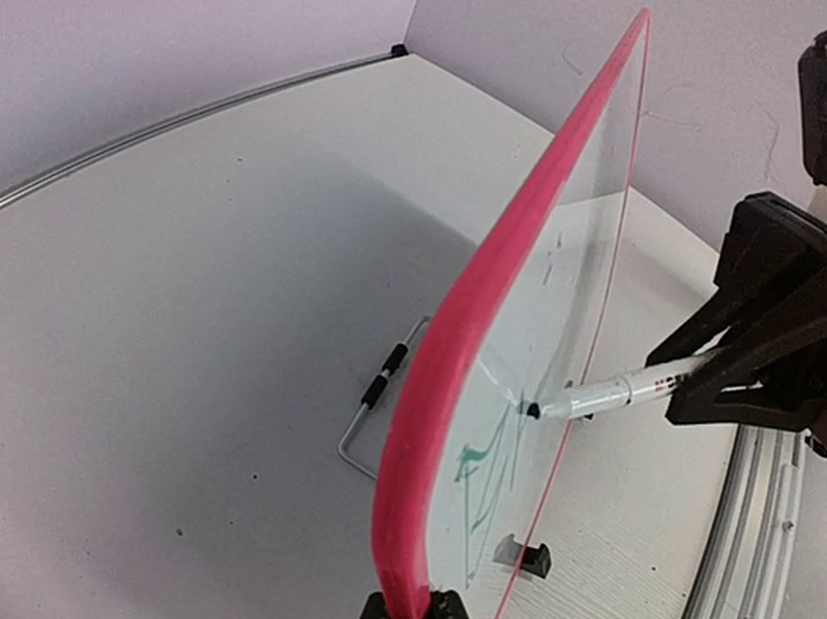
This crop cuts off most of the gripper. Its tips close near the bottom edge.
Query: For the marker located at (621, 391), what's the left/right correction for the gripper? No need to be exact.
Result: right 2 inches
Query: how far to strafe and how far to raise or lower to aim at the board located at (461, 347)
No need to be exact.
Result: right 0 inches, then up 2 inches
